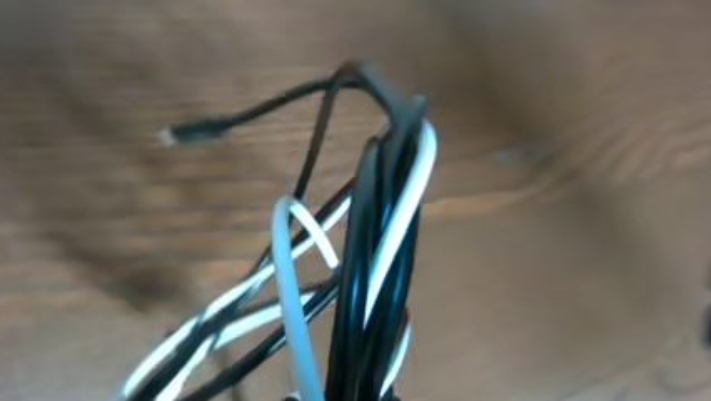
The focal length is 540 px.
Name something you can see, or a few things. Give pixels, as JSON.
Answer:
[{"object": "white cable", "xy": [291, 278]}, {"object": "black cable", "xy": [366, 223]}]

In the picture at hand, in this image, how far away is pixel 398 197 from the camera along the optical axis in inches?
3.96

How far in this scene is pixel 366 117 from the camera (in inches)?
15.61

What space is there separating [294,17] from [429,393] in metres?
0.28

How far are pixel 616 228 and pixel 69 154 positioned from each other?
18.54 inches

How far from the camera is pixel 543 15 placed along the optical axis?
53.3cm

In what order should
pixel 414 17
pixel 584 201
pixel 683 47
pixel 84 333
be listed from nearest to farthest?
pixel 84 333 → pixel 414 17 → pixel 584 201 → pixel 683 47

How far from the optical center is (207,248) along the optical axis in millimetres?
315

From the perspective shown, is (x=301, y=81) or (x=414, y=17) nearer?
(x=301, y=81)

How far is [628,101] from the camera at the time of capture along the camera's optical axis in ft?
1.90

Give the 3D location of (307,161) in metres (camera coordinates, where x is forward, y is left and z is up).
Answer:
(0.364, 0.032, 0.026)

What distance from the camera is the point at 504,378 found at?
0.41 m

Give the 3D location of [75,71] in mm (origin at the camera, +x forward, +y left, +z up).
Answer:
(300, 155, 71)

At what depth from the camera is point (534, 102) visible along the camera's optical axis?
499 millimetres

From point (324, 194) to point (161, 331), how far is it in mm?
136

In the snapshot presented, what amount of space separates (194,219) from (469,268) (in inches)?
8.34

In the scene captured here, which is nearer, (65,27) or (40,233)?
(40,233)

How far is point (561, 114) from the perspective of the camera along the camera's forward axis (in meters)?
0.52
